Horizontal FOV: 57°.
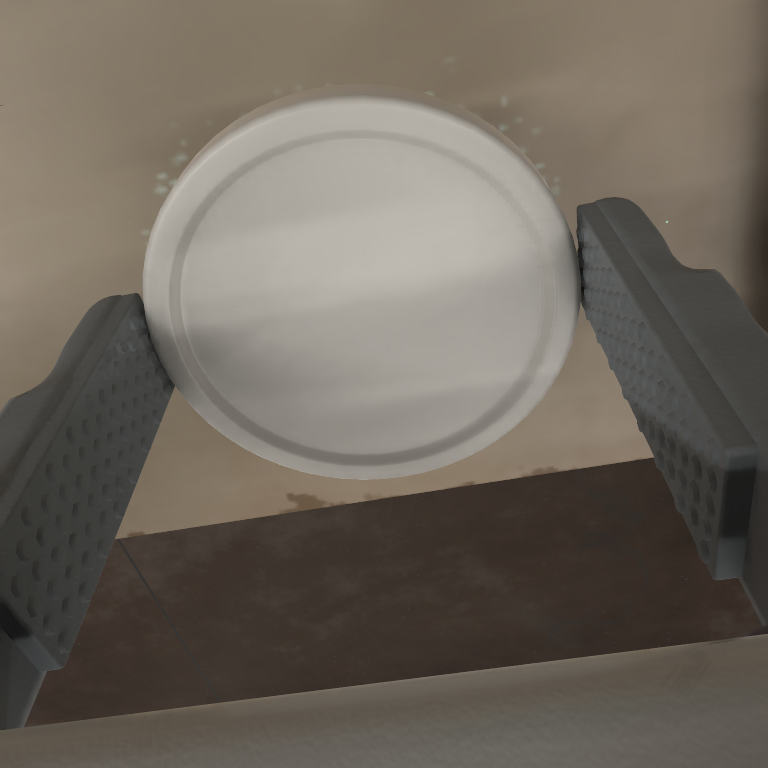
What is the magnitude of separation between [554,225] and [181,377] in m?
0.079

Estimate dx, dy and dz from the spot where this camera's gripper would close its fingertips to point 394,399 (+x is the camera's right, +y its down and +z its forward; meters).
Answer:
(0.007, 0.023, 0.005)

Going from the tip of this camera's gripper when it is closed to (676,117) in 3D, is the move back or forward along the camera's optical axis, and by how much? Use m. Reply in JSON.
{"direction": "forward", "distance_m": 0.025}

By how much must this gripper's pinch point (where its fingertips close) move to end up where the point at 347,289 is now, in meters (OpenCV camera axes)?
(-0.002, 0.001, -0.011)

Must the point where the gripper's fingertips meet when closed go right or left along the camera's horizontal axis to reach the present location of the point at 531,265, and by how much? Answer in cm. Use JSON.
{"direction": "right", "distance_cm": 3.2}

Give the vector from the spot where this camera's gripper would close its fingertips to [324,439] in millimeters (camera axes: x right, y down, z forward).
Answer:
(-9, 32, 11)

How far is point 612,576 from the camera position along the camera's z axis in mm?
1427

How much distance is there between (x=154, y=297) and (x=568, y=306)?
3.10 inches

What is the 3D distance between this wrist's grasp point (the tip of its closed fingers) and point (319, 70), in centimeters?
5.8

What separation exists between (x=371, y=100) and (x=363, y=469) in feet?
0.262

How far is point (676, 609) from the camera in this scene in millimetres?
1492

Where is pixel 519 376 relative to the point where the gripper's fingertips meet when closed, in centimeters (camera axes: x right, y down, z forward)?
(3.3, 1.8, 0.2)

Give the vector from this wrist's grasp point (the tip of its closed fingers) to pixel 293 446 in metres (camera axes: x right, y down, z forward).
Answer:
(-0.016, 0.033, 0.012)

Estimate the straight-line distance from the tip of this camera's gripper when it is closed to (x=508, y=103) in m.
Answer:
0.063

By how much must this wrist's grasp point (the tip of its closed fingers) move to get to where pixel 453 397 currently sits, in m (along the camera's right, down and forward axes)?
(0.019, 0.022, 0.005)

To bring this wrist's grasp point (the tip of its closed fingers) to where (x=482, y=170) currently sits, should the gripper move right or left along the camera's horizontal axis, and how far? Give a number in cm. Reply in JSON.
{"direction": "right", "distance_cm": 2.1}

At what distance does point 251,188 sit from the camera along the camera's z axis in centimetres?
12.2

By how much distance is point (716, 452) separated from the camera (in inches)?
3.03

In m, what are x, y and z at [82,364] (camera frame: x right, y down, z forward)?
(-0.052, -0.003, 0.121)

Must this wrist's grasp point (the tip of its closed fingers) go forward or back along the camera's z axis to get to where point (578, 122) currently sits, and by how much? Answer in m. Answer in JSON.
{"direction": "forward", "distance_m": 0.026}
